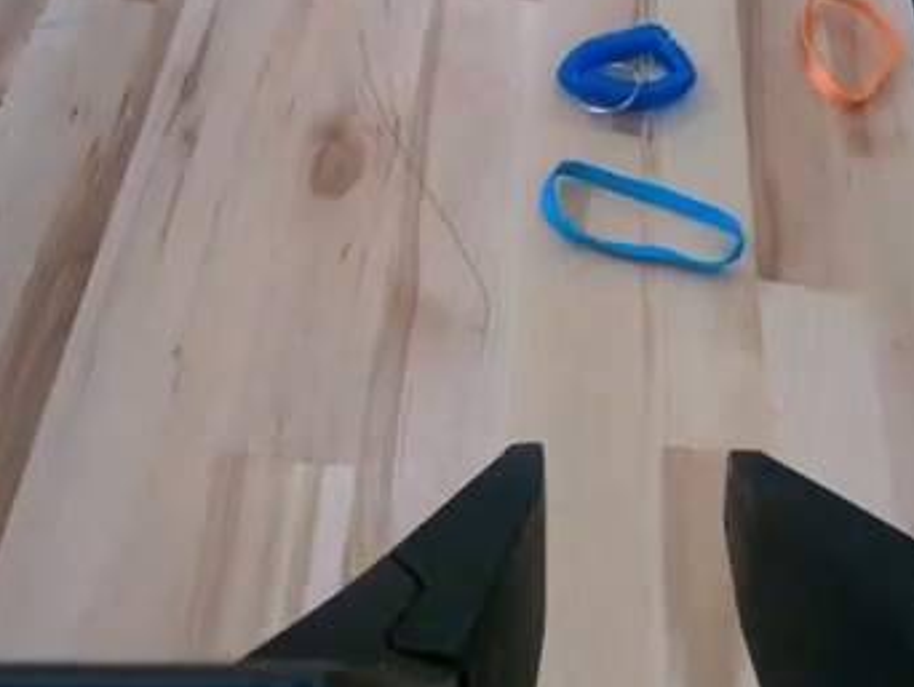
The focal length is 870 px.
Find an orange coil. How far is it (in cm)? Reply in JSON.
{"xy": [824, 84], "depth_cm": 37.3}
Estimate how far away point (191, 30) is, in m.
0.313
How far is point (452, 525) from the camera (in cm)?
8.2
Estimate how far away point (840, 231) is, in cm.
34.0
